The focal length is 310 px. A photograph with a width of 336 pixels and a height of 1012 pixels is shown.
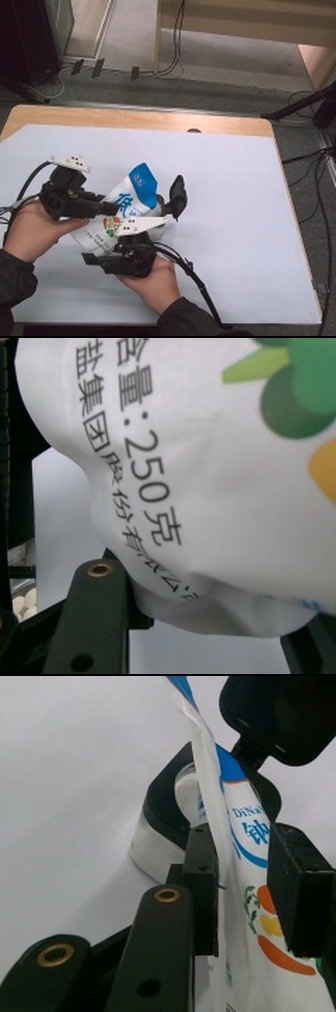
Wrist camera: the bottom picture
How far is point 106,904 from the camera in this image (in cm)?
22.1

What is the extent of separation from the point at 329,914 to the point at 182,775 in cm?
13.2

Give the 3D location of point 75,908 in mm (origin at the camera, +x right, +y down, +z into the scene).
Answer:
(-61, 43, 216)

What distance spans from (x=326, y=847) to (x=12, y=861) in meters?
0.27

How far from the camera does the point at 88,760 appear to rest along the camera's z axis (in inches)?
10.66

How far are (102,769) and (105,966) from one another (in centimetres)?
22.6

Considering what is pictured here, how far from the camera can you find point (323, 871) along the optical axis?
0.224 feet

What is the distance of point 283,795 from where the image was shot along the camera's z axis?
0.31 m

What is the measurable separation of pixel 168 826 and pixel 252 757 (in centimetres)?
8.3

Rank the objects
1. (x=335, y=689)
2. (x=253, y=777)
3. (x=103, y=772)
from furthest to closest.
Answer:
(x=103, y=772) > (x=253, y=777) > (x=335, y=689)

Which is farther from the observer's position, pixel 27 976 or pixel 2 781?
pixel 2 781

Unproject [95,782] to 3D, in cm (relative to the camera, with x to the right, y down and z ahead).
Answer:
(-5.8, -5.0, 26.2)

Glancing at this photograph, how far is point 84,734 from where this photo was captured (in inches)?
11.07

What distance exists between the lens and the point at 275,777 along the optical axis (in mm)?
318

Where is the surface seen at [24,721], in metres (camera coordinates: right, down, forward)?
(-0.117, -0.101, 0.272)

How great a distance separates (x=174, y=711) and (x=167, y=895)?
29.0cm

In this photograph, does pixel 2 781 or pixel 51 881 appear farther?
pixel 2 781

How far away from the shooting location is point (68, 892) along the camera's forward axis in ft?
0.72

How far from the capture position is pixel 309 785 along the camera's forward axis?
32.6cm

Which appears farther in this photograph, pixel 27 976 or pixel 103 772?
pixel 103 772

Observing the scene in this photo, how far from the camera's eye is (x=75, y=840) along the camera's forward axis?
0.24 meters

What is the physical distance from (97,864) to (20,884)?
5.0 cm

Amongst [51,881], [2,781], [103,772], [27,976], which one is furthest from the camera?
[103,772]
